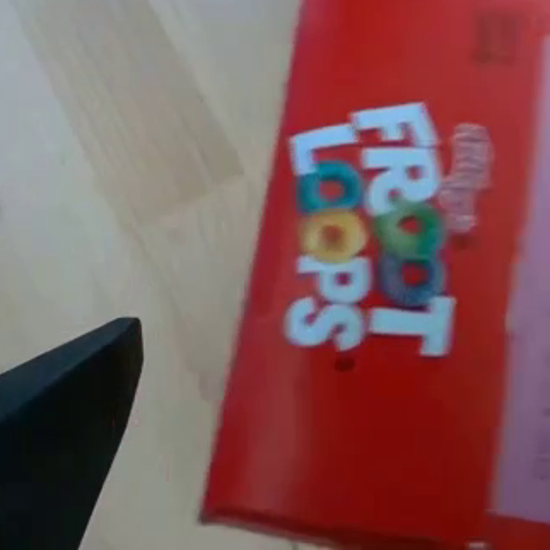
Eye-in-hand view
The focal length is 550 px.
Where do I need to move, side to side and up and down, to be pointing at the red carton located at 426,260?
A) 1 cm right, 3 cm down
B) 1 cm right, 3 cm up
B
